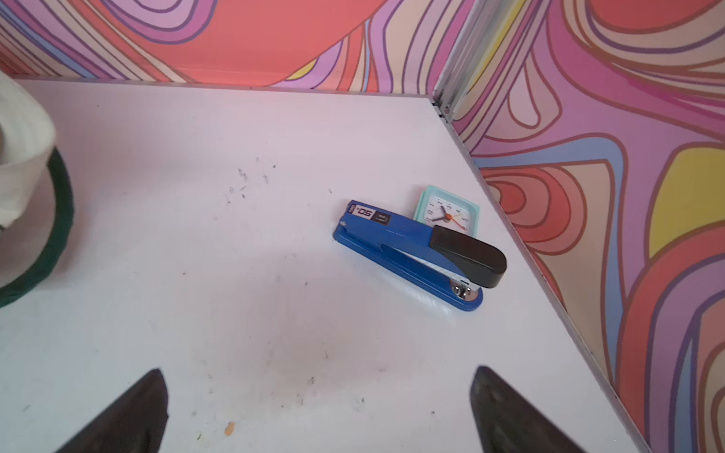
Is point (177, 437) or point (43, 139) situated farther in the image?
point (177, 437)

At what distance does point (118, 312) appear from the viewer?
8.88 inches

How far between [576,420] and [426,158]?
290 millimetres

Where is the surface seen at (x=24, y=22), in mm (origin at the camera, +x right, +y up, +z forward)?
(-414, 233, 319)

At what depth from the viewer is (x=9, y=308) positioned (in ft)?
0.666

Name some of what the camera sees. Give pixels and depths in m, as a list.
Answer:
- blue stapler [412,248]: 0.293 m
- small clock [450,211]: 0.360 m

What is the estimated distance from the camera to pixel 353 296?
0.967 ft

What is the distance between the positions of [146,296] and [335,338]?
159 millimetres

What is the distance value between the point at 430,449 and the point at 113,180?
14.09 inches

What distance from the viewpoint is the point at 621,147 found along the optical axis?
332mm

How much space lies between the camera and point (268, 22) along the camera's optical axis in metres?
0.400

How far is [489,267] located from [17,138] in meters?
0.363

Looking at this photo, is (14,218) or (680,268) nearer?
(14,218)

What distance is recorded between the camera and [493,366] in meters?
0.298

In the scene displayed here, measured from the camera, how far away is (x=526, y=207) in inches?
17.20

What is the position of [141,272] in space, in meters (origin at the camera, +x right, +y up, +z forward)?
(-0.188, -0.037, 0.246)

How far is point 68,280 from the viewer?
0.738ft

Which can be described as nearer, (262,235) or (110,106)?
(262,235)
